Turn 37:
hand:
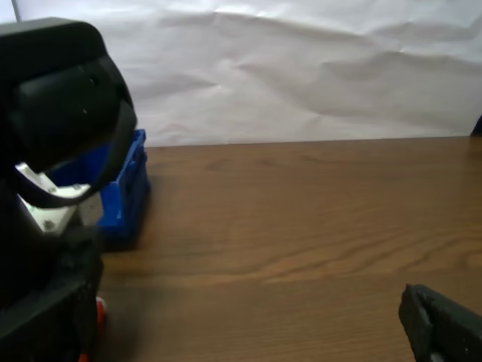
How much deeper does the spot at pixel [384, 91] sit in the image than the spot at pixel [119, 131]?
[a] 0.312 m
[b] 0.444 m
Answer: [b]
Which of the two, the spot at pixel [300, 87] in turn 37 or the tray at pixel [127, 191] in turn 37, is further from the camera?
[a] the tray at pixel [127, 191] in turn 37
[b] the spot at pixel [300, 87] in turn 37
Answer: [b]
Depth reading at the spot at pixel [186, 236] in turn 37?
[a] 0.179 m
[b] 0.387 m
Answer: [b]
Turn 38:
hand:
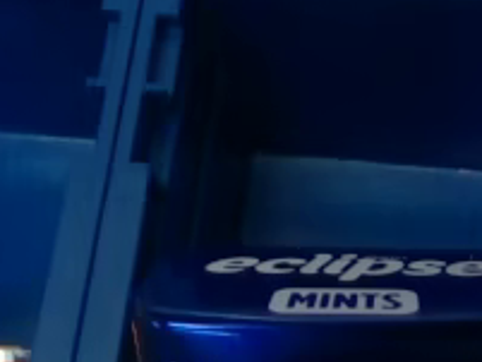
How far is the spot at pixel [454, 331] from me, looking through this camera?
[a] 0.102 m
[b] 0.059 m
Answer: [b]
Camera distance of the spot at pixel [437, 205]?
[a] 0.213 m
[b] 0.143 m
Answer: [a]
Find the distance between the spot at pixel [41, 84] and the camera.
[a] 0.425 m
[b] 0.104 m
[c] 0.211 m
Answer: [c]
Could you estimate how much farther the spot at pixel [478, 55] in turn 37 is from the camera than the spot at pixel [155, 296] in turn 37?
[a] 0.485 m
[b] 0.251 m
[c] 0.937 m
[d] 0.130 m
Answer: [b]
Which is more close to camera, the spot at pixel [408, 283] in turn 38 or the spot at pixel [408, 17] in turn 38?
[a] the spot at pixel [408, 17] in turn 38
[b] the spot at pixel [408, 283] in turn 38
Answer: [b]
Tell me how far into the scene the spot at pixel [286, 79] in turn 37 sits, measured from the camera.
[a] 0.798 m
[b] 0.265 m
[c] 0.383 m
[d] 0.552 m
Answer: [d]
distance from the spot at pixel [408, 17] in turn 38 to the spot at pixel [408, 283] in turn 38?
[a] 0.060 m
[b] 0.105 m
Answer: [b]
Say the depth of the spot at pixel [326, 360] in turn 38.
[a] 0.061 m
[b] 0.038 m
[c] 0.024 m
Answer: [a]
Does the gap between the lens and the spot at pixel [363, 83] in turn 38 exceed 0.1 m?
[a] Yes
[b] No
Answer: [a]
